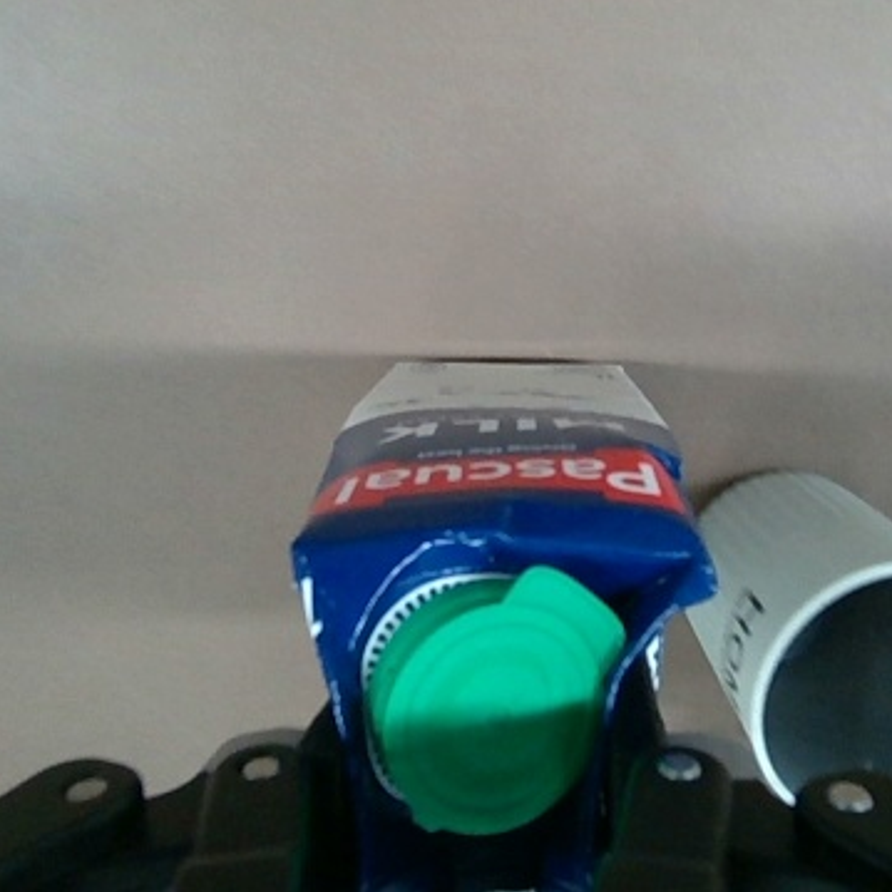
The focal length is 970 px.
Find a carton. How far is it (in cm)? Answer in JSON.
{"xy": [495, 503], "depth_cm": 13.2}
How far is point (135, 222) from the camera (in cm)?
30.3
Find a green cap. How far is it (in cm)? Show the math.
Pixel: (480, 699)
Endpoints: (398, 795), (597, 596)
Size in pixels = √((597 − 398)² + (795 − 596)²) = 281 px
Physical size ≈ 3.5 cm
Depth = focal length × physical size / size in pixels = 970 × 3.5 / 281 = 12.1 cm
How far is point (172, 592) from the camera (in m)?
0.325
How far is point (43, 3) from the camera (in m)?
0.289
